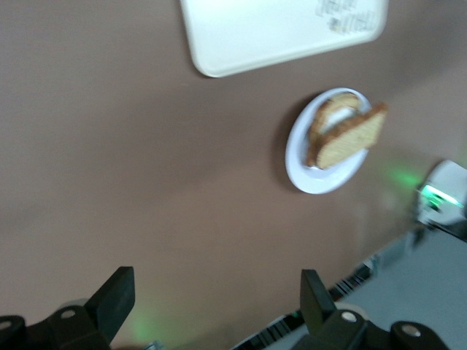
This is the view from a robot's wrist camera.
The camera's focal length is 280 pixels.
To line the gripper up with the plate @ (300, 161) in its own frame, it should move 14.1 cm to the right and 6.0 cm up.
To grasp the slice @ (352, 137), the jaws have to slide right.
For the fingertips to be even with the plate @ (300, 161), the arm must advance 41.3 cm.
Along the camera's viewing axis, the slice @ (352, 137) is 52.0 cm out.
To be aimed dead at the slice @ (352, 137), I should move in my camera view up.
